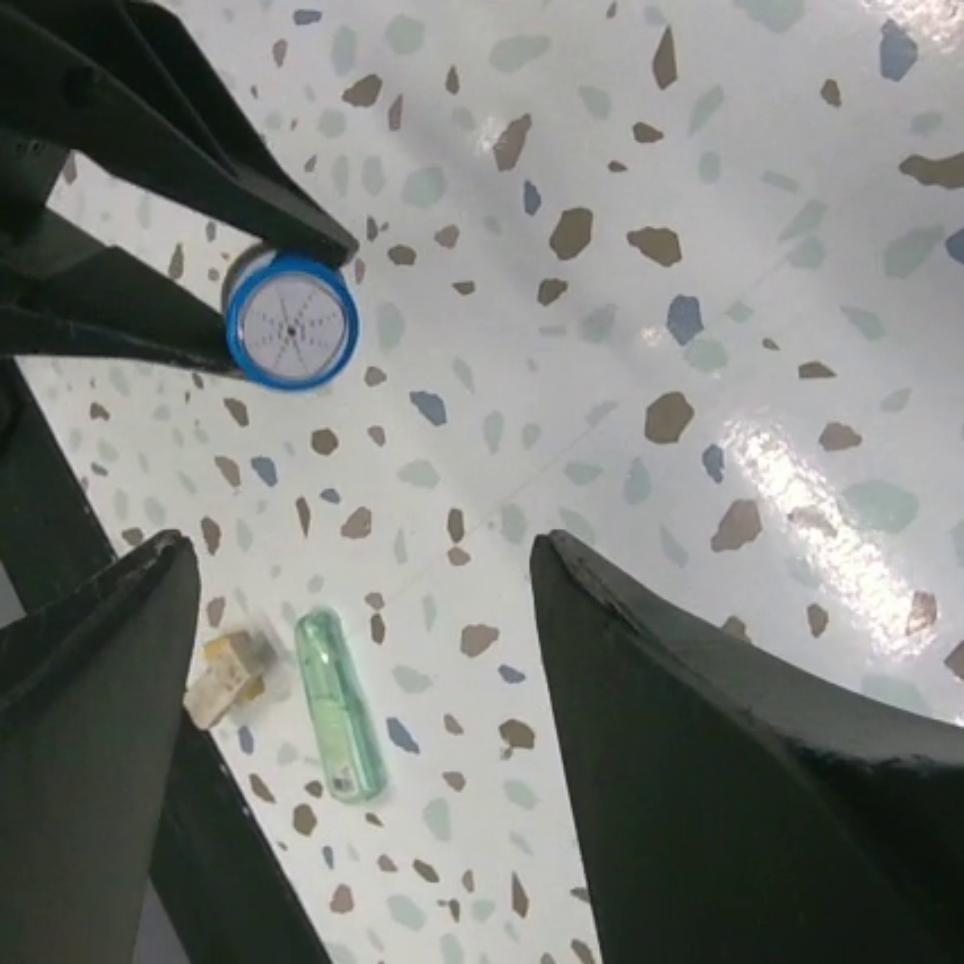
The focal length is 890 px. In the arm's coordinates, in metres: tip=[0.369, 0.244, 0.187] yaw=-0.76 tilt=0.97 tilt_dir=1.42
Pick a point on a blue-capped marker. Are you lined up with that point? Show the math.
Blue-capped marker: pixel (290, 306)
Spot straight below the gripper: (718, 433)
Gap right in the image ≈ -0.034 m
Gap up in the image ≈ 0.039 m
Image right, in the arm's axes = (cos(yaw), sin(yaw)) = (cos(-0.76), sin(-0.76)) = (0.725, -0.689)
Image up, in the arm's axes = (-sin(yaw), cos(yaw)) = (0.689, 0.725)
Move = gap right * image right + gap up * image up = -0.034 * (0.725, -0.689) + 0.039 * (0.689, 0.725) = (0.002, 0.052) m
New position = tip + move = (0.369, 0.244) + (0.002, 0.052) = (0.371, 0.296) m
Distance to move = sqrt(0.002^2 + 0.052^2) = 0.052 m
Lined up (within 0.02 m)? 0.052 >= 0.02, so no
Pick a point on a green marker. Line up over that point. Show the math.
Green marker: pixel (356, 777)
Spot straight below the gripper: (718, 433)
Gap right in the image ≈ -0.146 m
Gap up in the image ≈ -0.165 m
Image right, in the arm's axes = (cos(yaw), sin(yaw)) = (cos(-0.76), sin(-0.76)) = (0.725, -0.689)
Image up, in the arm's axes = (-sin(yaw), cos(yaw)) = (0.689, 0.725)
Move = gap right * image right + gap up * image up = -0.146 * (0.725, -0.689) + (-0.165) * (0.689, 0.725) = (-0.220, -0.019) m
New position = tip + move = (0.369, 0.244) + (-0.220, -0.019) = (0.149, 0.225) m
Distance to move = sqrt((-0.220)^2 + (-0.019)^2) = 0.221 m
Already lined up (within 0.02 m)? 0.221 >= 0.02, so no
